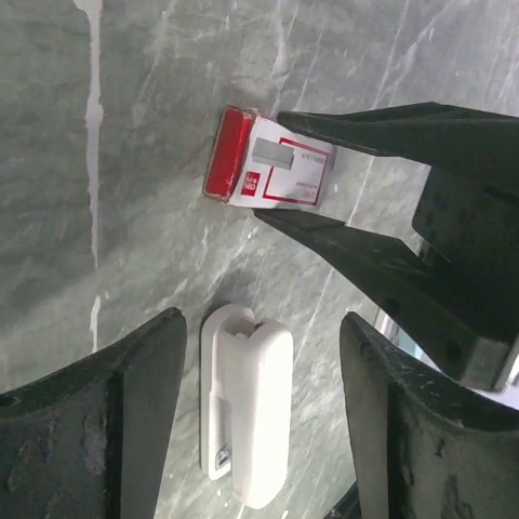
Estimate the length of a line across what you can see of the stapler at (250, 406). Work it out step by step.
Actual span ≈ 4.6 cm
Edges: (200, 406), (290, 406)
Span in pixels = 290 - 200 = 90 px
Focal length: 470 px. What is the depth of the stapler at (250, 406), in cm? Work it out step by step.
Depth = focal length * actual span / span in pixels = 470 * 4.6 / 90 = 24.0 cm
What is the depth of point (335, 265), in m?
0.20
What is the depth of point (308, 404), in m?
0.35
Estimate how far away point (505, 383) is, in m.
0.16
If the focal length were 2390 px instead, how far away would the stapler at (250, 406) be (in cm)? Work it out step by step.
Depth = focal length * actual span / span in pixels = 2390 * 4.6 / 90 = 122.2 cm
